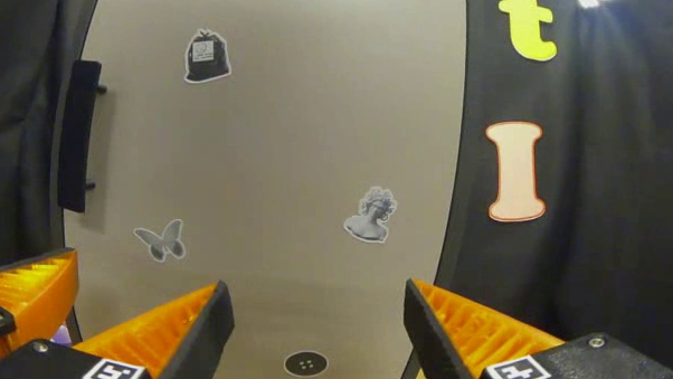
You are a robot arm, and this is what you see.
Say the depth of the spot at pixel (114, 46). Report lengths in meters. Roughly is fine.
0.27m
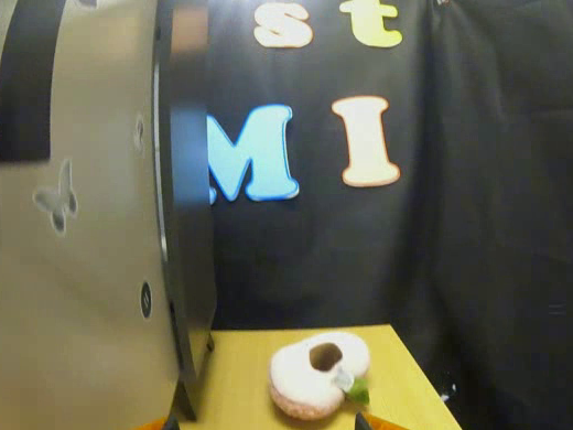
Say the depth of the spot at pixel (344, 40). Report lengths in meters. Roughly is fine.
1.01m
